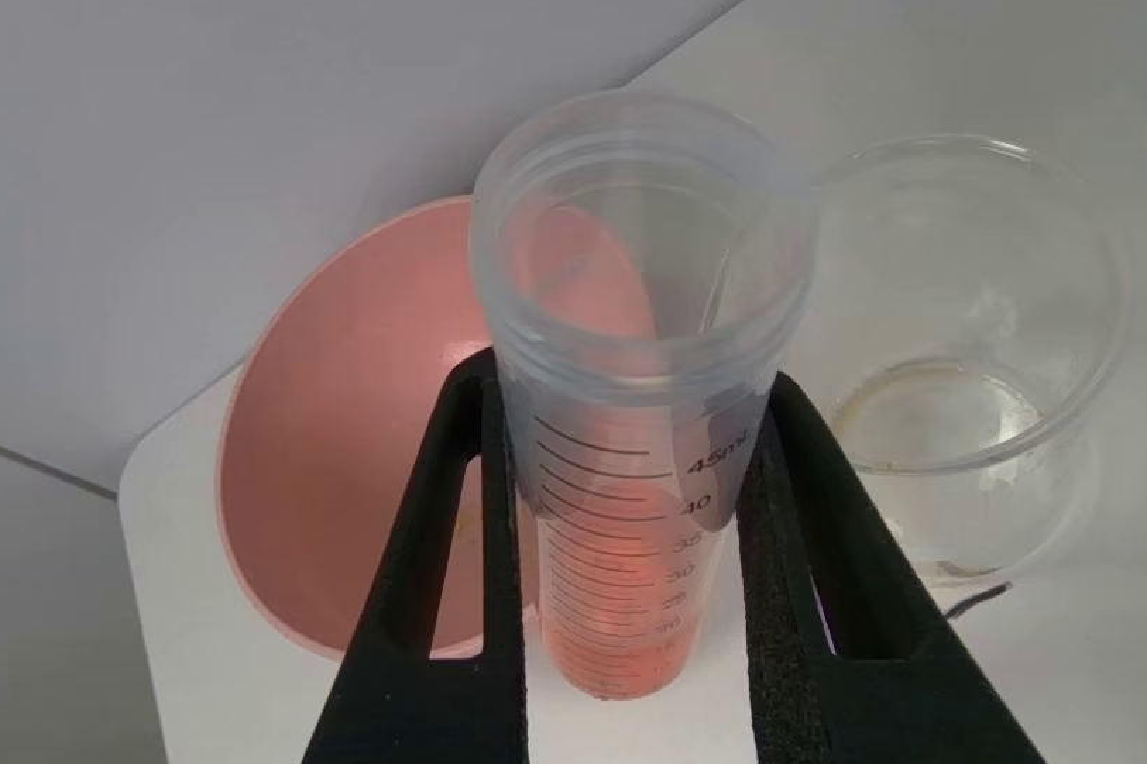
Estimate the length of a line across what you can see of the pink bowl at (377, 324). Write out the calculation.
Actual span ~ 13.9 cm
Edges: (251, 599), (439, 201)
Apparent span = sqrt((439 - 251)**2 + (599 - 201)**2) = 440 px
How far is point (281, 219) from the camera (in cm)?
36.6
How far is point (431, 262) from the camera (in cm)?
31.6
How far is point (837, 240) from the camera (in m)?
0.317
